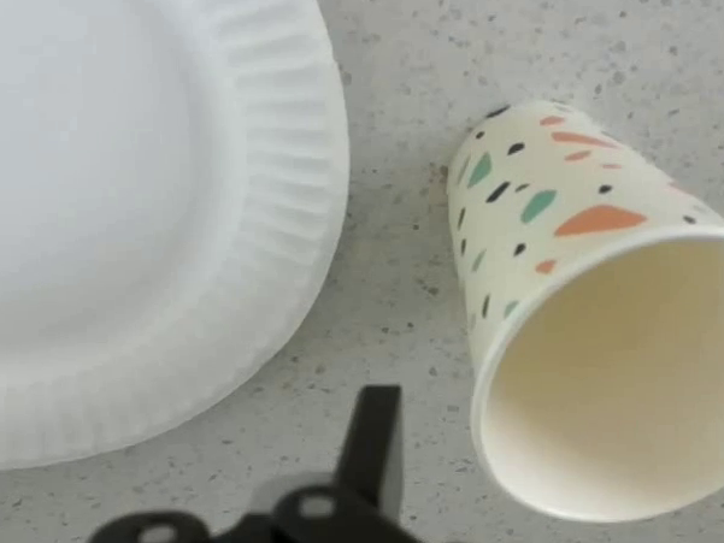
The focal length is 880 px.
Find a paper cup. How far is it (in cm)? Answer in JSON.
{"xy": [647, 312], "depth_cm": 22.3}
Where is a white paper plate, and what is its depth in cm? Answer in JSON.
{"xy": [21, 149], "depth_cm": 23.8}
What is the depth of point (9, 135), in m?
0.235
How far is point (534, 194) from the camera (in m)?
0.210
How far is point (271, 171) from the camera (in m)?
0.249
